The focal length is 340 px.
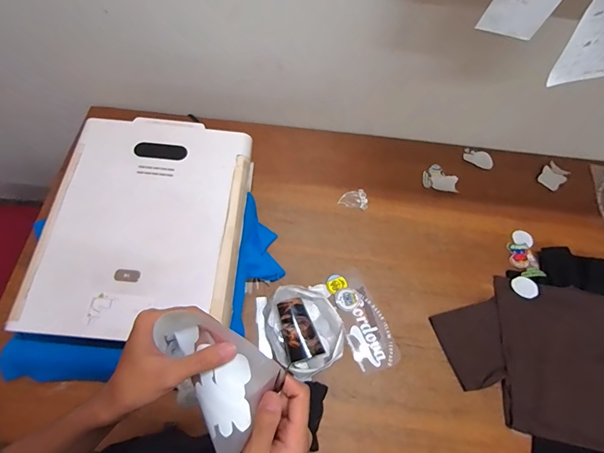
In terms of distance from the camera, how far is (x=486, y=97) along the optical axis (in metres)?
1.032

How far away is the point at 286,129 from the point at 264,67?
205 mm

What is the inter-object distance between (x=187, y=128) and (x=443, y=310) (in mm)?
771

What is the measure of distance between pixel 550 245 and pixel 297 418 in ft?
3.247

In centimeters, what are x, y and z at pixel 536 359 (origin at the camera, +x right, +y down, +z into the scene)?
(54.6, 31.3, 86.4)

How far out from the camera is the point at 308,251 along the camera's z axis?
912 millimetres

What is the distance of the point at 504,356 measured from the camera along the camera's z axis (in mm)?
852

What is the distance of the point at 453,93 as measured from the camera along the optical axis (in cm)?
103.6

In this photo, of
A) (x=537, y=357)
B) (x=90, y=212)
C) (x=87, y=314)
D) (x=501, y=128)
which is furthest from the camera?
(x=501, y=128)

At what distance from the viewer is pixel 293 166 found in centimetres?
103.5

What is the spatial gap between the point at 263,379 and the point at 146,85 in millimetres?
1009

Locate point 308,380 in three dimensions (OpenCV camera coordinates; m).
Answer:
(0.012, 0.338, 0.761)

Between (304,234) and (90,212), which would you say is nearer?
(90,212)

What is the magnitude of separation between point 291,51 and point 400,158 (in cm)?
45.7

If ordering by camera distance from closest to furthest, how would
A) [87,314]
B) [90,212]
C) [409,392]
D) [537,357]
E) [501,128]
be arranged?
1. [87,314]
2. [90,212]
3. [409,392]
4. [537,357]
5. [501,128]

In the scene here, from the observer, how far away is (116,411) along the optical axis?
0.293 meters

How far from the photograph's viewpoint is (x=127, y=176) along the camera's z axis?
732 millimetres

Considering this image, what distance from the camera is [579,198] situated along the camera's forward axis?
1.113 m

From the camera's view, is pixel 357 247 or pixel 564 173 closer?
pixel 357 247

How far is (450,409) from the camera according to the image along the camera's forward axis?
785 mm

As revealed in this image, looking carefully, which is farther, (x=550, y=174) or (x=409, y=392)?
(x=550, y=174)

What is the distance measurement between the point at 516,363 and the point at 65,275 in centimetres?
101.0

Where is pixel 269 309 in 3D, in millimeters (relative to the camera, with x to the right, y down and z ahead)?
(-80, 195, 800)
